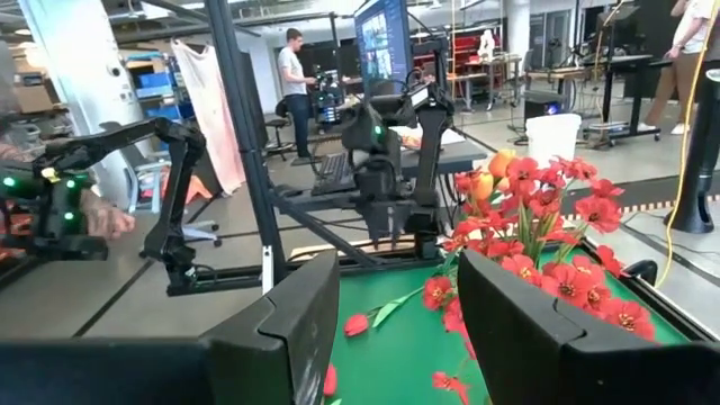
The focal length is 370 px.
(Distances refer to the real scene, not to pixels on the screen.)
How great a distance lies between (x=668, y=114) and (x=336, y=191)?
6.138 metres

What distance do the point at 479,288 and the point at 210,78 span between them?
4843 mm

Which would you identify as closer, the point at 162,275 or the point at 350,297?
the point at 350,297

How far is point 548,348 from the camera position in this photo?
6.2cm

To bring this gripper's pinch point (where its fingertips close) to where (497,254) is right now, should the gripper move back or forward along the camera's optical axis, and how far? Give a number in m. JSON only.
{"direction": "forward", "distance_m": 0.220}

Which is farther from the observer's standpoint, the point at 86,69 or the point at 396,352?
the point at 86,69

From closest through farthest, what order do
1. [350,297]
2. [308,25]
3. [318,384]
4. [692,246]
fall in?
[318,384], [350,297], [692,246], [308,25]

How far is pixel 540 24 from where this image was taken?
530.0 cm

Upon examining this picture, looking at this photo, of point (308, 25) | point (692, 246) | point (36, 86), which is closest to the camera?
point (692, 246)

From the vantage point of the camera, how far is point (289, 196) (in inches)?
50.65

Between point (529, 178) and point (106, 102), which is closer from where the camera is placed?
point (529, 178)

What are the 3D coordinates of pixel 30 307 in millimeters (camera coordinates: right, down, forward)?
(-2367, 716, 2579)

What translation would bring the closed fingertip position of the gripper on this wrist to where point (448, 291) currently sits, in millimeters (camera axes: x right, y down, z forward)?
(68, 60, 231)

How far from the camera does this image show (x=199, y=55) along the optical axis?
4.113 meters

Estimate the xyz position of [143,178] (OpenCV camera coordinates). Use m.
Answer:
(-1.666, -0.215, 2.750)

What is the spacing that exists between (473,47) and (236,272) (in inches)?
223.62

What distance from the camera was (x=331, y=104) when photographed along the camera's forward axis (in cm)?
504.2

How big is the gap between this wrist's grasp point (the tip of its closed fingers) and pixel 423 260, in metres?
0.789

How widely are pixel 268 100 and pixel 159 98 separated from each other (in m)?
1.431

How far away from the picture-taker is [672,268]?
7.635ft

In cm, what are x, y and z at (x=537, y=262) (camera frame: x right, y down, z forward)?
(16.1, 5.2, 34.0)

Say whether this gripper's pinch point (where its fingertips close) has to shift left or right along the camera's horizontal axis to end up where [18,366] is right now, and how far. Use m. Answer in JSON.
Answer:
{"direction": "left", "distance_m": 0.045}

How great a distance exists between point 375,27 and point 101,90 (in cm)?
383.4

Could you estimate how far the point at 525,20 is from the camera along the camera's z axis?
17.373ft

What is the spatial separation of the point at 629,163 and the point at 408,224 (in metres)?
4.377

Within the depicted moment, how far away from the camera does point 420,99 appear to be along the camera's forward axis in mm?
773

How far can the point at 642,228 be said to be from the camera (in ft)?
9.257
